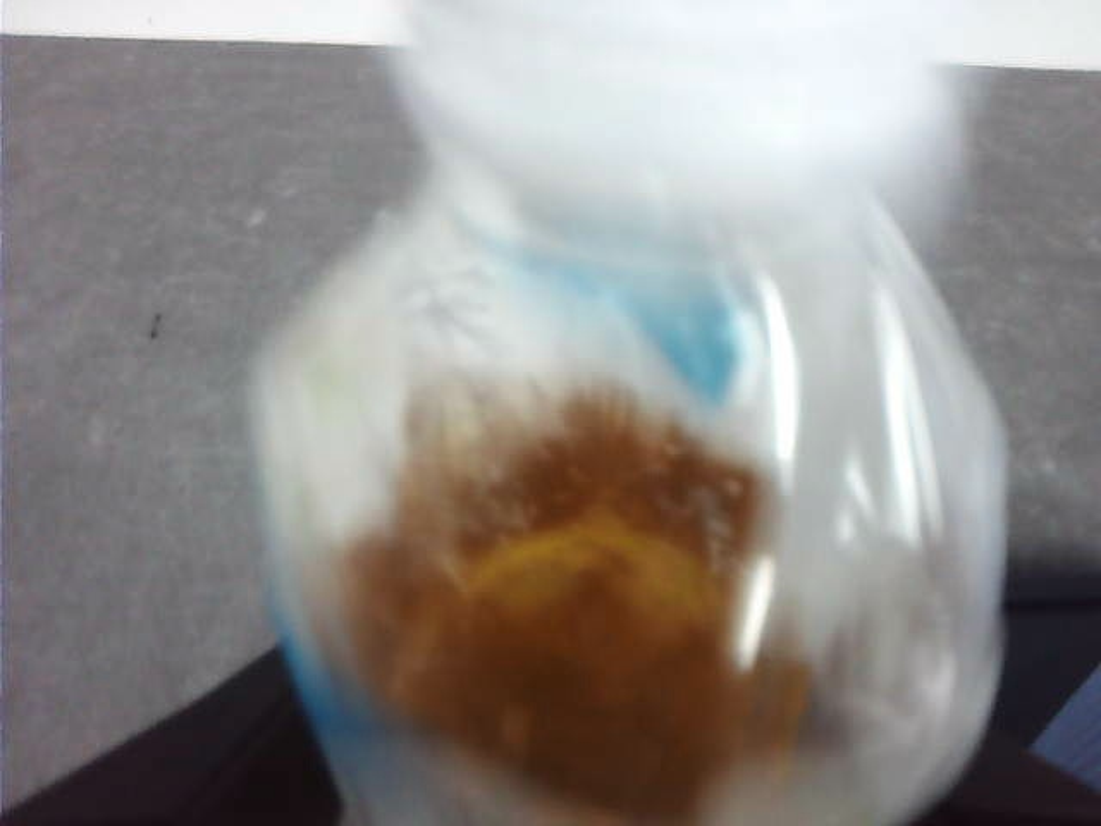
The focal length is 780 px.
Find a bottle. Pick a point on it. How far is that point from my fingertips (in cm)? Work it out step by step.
Where the fingertips would meet: at (569, 601), depth ≈ 12.3 cm
Bottle: at (632, 448), depth ≈ 33.0 cm
Ahead = object depth - fingertip depth = 33.0 - 12.3 = 20.7 cm
Right of the fingertips ≈ 2.8 cm
Down from the fingertips ≈ -1.5 cm
Total distance = sqrt(ahead^2 + right^2 + down^2) = sqrt(20.7^2 + 2.8^2 + (-1.5)^2) = 20.9 cm
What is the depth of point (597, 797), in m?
0.094
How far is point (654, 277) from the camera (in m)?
0.417
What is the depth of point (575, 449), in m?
0.329
